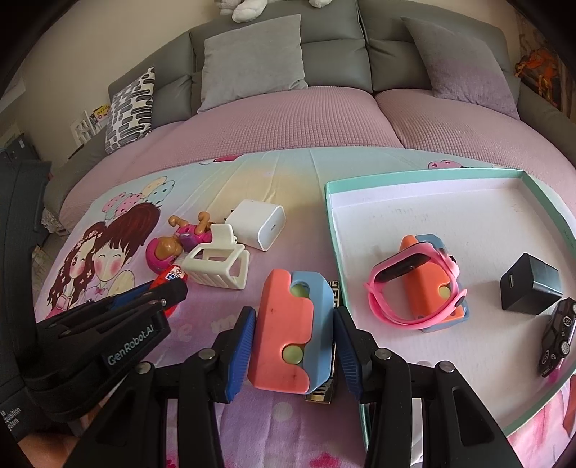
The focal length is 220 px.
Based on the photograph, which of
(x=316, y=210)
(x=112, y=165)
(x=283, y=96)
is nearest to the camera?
(x=316, y=210)

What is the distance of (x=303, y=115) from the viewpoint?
0.405m

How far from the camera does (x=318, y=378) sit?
9.3 cm

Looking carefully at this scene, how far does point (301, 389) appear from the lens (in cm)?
9.1

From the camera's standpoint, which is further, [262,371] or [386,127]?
[386,127]

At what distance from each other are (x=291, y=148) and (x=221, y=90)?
1.705ft

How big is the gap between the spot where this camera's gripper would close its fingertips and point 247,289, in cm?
6.1

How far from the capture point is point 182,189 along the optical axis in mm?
292

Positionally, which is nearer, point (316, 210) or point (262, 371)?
point (262, 371)

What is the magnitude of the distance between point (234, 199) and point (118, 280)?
0.601 feet

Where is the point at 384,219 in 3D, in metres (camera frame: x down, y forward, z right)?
(-0.032, 0.188, 0.084)

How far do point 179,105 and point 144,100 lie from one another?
0.189 metres

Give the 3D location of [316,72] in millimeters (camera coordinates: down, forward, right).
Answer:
(-643, 587, 89)

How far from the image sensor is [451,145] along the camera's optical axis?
0.290 m

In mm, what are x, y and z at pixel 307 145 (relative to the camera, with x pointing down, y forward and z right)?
(-183, 342, 27)

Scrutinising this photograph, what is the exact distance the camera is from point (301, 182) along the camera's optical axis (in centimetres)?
24.3

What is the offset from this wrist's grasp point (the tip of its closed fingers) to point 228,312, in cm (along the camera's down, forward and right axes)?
(1.0, 3.9, -5.1)

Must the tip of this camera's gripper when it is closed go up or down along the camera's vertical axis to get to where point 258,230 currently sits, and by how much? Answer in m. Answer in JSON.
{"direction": "up", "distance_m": 0.056}

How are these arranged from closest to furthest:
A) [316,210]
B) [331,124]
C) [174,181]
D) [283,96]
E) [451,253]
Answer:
1. [451,253]
2. [316,210]
3. [174,181]
4. [331,124]
5. [283,96]

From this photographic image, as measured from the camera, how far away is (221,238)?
185 mm

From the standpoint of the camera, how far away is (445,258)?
101 mm

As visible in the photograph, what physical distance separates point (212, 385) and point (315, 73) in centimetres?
87.0

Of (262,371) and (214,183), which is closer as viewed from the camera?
(262,371)

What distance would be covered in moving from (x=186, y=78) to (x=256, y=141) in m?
0.841

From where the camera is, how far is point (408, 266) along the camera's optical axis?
0.411 feet

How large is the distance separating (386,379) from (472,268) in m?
0.144

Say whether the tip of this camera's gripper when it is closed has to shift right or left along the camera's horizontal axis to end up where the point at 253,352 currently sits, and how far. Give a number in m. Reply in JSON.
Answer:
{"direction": "left", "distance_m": 0.021}
